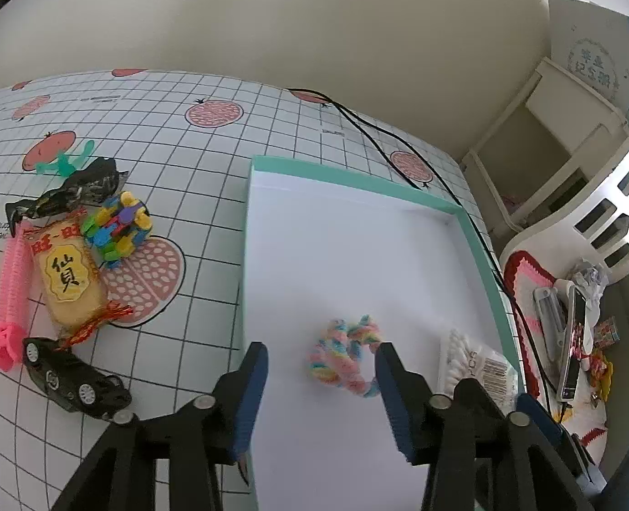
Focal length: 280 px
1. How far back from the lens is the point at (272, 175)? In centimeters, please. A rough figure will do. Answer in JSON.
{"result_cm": 22}
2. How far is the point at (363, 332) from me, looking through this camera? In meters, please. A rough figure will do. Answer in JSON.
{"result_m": 0.16}
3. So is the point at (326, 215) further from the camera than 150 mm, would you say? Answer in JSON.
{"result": true}
